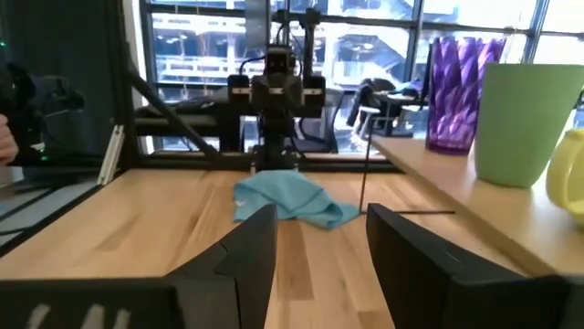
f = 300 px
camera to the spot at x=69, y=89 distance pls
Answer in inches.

around 35 inches

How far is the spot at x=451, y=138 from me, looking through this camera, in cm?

around 43 centimetres

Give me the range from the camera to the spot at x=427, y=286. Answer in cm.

around 7 centimetres

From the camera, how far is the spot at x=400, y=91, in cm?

around 274 centimetres

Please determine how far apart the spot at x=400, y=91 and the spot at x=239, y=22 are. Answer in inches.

around 78 inches

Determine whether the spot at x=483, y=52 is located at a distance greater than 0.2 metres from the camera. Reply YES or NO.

YES

